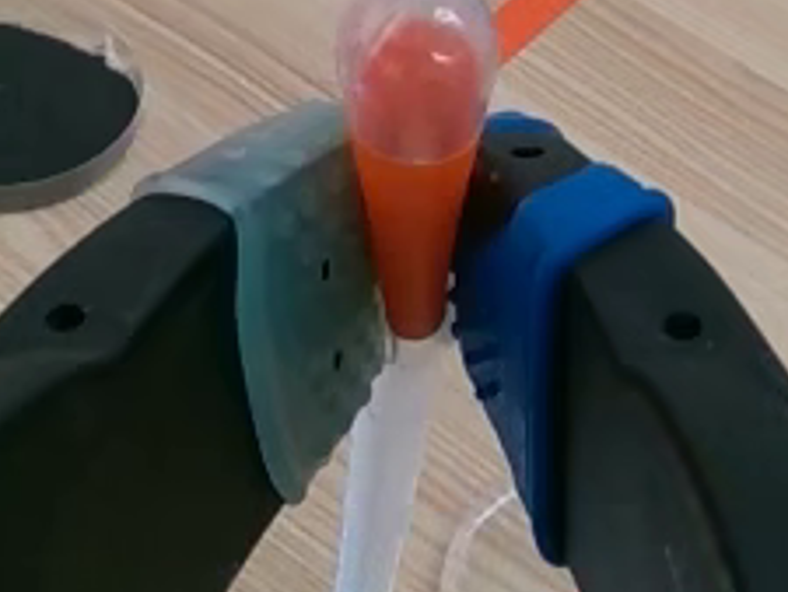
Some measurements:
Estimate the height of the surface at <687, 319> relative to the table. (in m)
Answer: 0.293
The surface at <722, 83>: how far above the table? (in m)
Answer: 0.000
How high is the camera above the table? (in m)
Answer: 0.362
